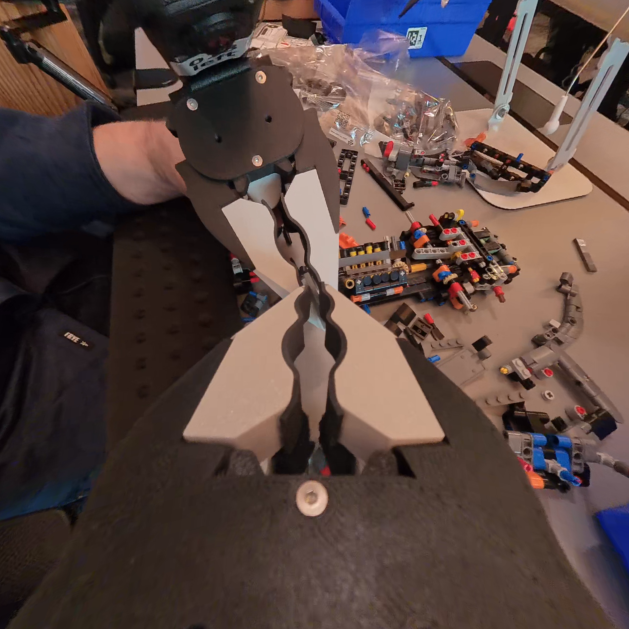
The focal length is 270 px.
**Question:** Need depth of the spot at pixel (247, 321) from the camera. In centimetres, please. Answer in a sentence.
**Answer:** Seen from the camera, the spot at pixel (247, 321) lies at a depth of 23.6 centimetres.

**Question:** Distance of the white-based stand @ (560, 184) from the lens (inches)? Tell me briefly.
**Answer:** The depth of the white-based stand @ (560, 184) is 14.1 inches.

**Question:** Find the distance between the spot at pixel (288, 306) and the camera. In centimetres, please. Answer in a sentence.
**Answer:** In this image, the depth of the spot at pixel (288, 306) is roughly 11.1 centimetres.

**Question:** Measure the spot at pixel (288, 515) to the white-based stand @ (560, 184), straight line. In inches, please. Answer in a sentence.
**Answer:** A string stretched from the spot at pixel (288, 515) to the white-based stand @ (560, 184) would measure 19.8 inches.

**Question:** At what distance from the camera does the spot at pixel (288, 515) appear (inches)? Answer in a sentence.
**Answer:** From where the picture was taken, the spot at pixel (288, 515) is about 1.9 inches away.

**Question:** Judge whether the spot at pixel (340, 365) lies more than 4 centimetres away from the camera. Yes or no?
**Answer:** yes

